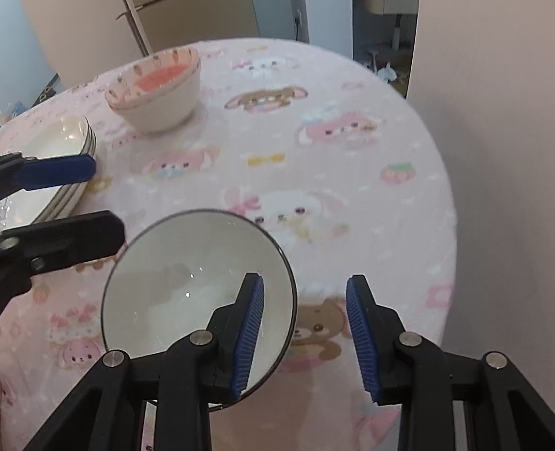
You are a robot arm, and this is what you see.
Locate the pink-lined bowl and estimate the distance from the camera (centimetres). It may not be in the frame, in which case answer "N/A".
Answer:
<156, 96>, 26.1 centimeters
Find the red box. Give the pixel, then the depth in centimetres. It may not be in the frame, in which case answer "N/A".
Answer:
N/A
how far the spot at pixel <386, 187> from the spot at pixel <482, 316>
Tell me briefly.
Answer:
Roughly 36.5 centimeters in a straight line.
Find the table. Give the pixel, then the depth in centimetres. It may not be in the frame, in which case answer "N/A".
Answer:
<352, 125>, 28.4 centimeters
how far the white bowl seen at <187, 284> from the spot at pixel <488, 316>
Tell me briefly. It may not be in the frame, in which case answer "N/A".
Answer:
46.5 centimeters or so.
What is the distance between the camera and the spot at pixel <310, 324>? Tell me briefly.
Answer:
18.9 centimeters from the camera.
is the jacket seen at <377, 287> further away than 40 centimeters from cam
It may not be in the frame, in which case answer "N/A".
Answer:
N/A
